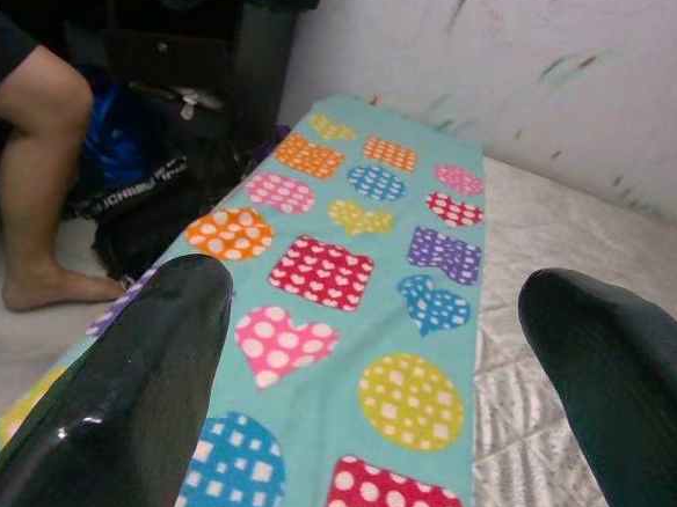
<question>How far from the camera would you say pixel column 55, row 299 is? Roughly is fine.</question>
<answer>The range from the camera to pixel column 55, row 299 is 105 centimetres.</answer>
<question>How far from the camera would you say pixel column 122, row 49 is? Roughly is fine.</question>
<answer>The range from the camera to pixel column 122, row 49 is 107 centimetres.</answer>
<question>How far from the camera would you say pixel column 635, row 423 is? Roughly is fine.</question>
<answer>The range from the camera to pixel column 635, row 423 is 7 centimetres.</answer>
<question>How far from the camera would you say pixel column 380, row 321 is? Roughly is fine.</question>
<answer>The range from the camera to pixel column 380, row 321 is 68 centimetres.</answer>
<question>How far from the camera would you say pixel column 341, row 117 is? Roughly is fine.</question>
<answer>The range from the camera to pixel column 341, row 117 is 124 centimetres.</answer>
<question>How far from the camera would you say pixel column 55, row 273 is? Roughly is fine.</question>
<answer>The range from the camera to pixel column 55, row 273 is 102 centimetres.</answer>
